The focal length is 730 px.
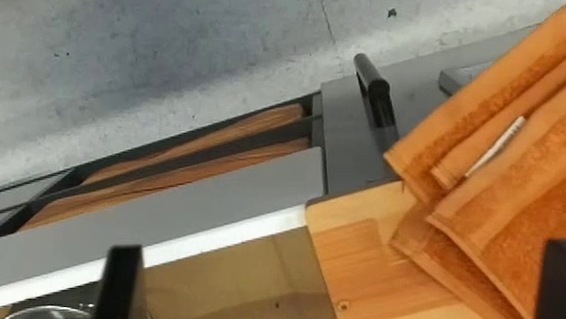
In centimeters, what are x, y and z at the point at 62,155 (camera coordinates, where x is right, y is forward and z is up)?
(-31.3, 101.1, 0.6)

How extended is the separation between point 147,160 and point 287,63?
0.846ft

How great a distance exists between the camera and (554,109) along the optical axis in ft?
1.241

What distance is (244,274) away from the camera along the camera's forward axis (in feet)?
1.693

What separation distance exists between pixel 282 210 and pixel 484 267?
0.373 feet

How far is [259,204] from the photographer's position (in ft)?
1.475

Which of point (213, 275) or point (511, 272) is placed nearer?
point (511, 272)

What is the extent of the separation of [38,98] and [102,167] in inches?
6.24

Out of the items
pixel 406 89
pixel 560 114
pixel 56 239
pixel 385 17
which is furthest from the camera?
pixel 385 17

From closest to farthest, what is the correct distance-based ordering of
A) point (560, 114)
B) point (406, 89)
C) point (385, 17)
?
point (560, 114) → point (406, 89) → point (385, 17)

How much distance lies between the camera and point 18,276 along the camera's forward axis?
17.44 inches

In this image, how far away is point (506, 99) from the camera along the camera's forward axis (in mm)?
394

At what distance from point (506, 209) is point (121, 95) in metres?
0.700

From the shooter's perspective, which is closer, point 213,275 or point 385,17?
point 213,275

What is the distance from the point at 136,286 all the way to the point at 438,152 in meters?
0.284

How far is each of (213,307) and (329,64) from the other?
51.7cm

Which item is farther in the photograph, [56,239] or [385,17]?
[385,17]

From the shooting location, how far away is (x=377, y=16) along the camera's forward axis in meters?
0.955

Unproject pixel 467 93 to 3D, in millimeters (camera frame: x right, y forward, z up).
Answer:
(97, 399, 35)

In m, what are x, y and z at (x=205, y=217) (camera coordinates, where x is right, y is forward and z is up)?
(-0.049, 0.455, -0.036)

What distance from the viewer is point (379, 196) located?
0.404m

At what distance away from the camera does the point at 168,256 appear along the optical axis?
426 millimetres

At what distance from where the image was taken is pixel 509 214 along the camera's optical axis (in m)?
0.385
